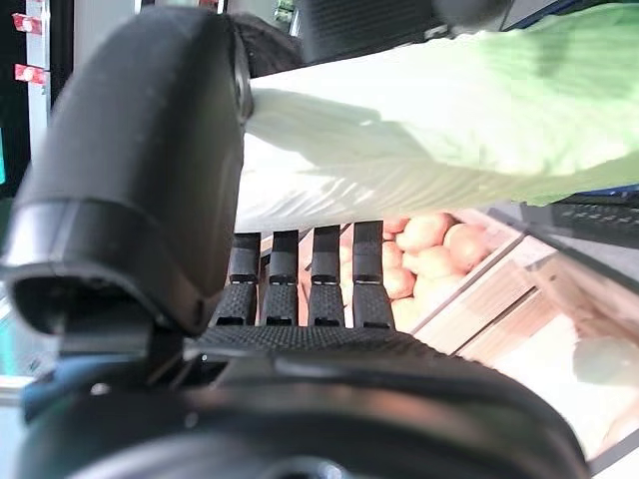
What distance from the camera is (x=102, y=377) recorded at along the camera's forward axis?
50mm

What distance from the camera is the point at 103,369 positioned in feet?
0.165

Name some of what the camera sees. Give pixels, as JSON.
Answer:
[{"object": "cabbage", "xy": [419, 131]}]
